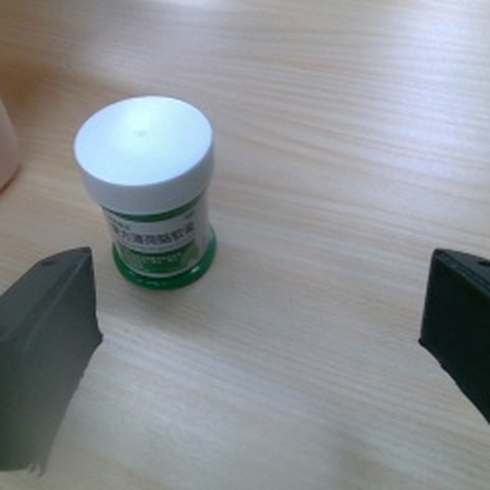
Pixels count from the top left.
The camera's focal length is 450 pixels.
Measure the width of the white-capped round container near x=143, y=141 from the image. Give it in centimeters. Roughly 3.2 centimeters.
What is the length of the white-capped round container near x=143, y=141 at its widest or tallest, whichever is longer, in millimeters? Looks like 64 millimeters.
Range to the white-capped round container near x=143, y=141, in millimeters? 127 millimeters from the camera.
